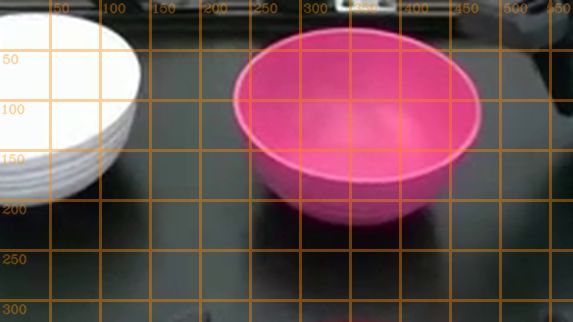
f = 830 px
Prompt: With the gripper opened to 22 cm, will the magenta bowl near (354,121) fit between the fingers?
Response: yes

